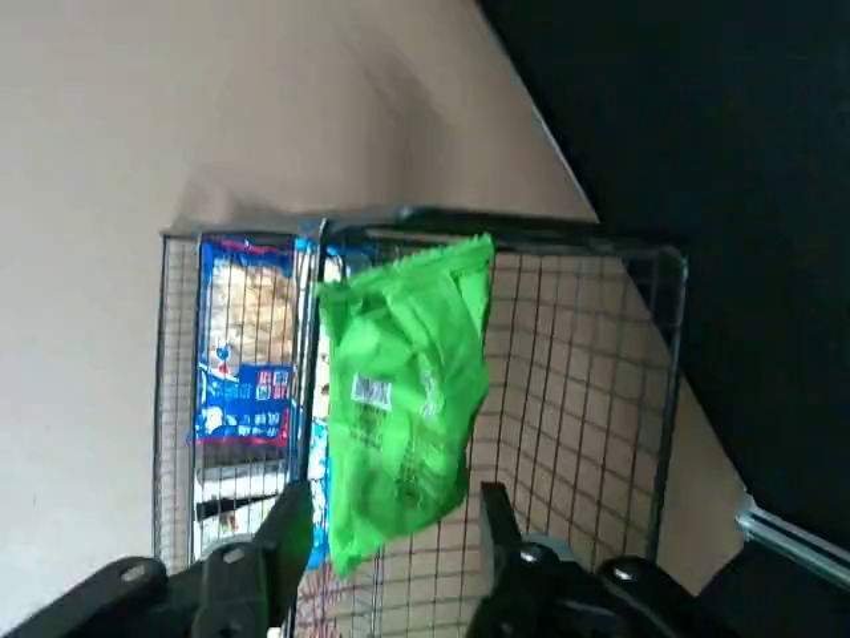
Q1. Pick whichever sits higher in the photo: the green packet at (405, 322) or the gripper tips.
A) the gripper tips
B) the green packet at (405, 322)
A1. B

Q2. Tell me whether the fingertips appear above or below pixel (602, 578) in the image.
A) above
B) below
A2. A

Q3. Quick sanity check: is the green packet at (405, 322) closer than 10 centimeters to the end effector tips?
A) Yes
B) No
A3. A

